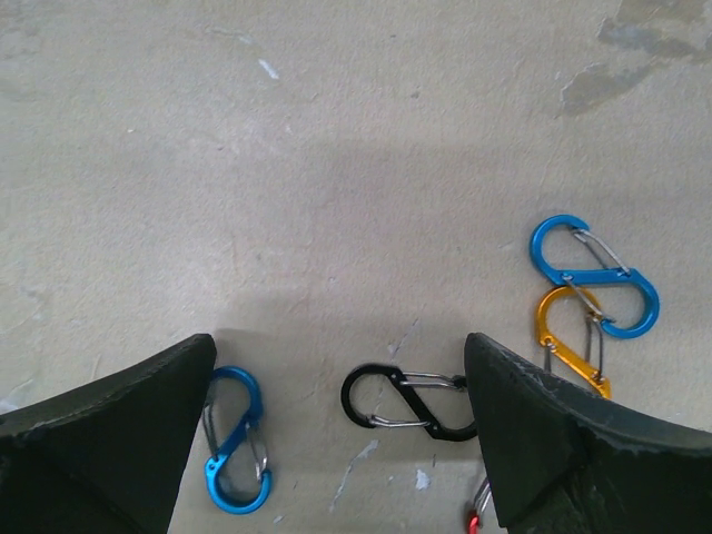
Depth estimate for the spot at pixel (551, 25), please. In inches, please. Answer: 6.0 in
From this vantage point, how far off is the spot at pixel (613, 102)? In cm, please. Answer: 15.2 cm
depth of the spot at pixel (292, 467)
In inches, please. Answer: 6.0 in
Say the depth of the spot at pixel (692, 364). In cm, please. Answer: 15.0 cm
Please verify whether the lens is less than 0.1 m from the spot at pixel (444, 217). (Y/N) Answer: N
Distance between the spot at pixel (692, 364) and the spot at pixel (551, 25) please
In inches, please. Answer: 5.1 in
